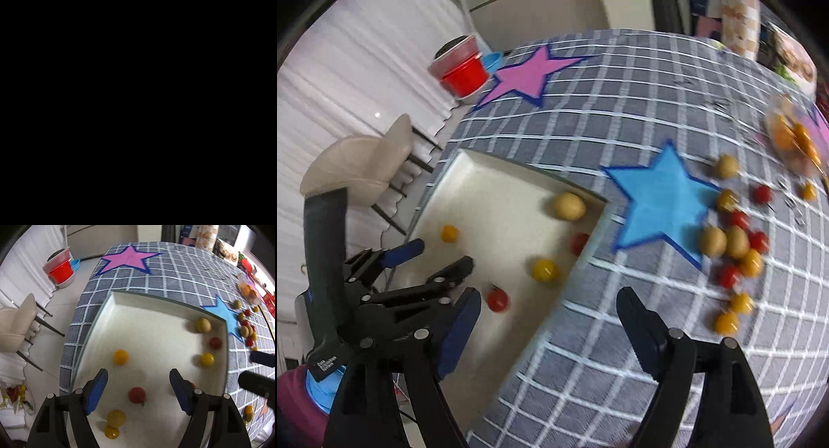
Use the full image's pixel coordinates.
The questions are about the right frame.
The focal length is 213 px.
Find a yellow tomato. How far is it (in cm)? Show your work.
Pixel: (544, 271)
Edges: (544, 258), (544, 282)
Size in pixels = 282 - 258 = 24 px
Physical size ≈ 2.1 cm
Depth = focal length × physical size / size in pixels = 213 × 2.1 / 24 = 18.6 cm
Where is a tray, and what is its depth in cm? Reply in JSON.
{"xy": [491, 192], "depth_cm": 24.1}
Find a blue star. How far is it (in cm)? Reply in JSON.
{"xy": [660, 200], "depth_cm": 17.4}
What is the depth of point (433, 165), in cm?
122.2
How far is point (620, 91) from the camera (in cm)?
22.3
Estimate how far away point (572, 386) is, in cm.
15.4
